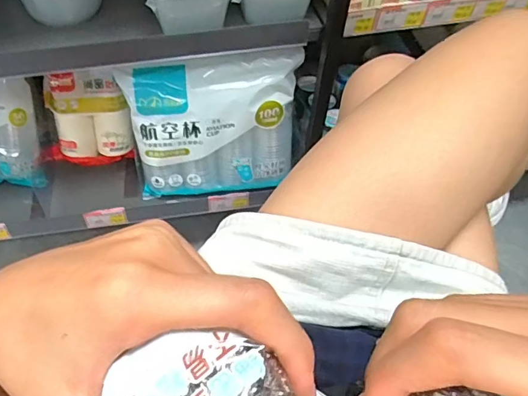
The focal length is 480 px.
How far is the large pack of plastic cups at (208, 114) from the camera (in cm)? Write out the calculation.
Endpoints: (114, 77), (295, 77)
Physical size ≈ 30.8 cm
Size in pixels = 295 − 114 = 181 px
Distance from the camera = focal length × physical size ÷ size in pixels = 480 × 30.8 ÷ 181 = 81.7 cm
